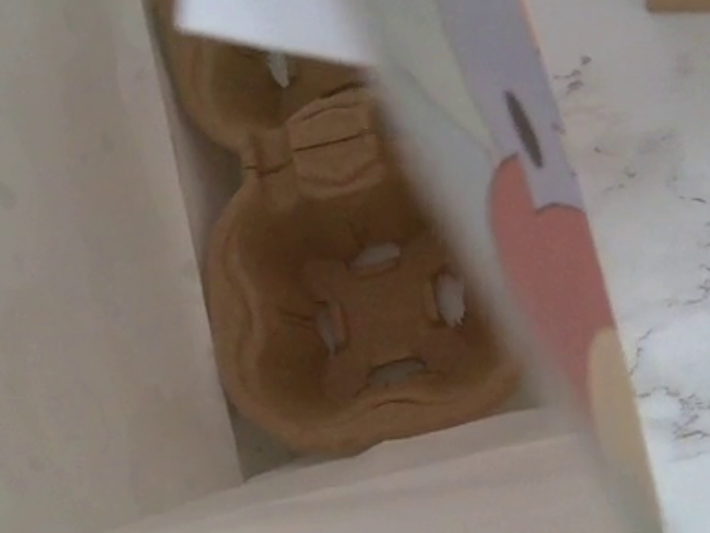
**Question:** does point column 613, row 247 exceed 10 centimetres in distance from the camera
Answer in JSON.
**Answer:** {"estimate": true}

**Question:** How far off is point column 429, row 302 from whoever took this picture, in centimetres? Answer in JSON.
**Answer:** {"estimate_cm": 26.9}

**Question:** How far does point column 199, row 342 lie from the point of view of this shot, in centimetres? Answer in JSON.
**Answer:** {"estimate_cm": 23.9}

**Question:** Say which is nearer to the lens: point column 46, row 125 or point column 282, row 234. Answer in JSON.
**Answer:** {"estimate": "point column 46, row 125"}

